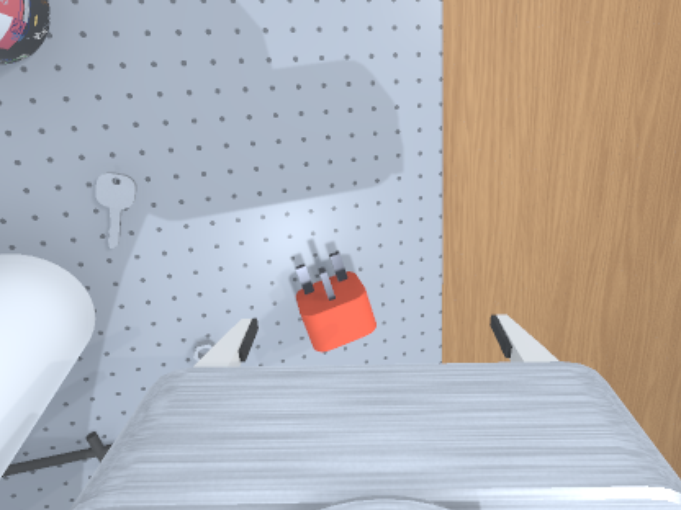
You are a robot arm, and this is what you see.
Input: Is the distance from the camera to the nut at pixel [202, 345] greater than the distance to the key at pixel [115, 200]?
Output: Yes
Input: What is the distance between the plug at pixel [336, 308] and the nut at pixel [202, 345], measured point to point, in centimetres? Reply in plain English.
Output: It comes to 9.1cm.
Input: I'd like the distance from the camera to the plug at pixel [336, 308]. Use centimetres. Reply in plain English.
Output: I'd estimate 24.1cm.
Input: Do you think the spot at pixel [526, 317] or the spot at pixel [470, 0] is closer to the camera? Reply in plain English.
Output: the spot at pixel [470, 0]
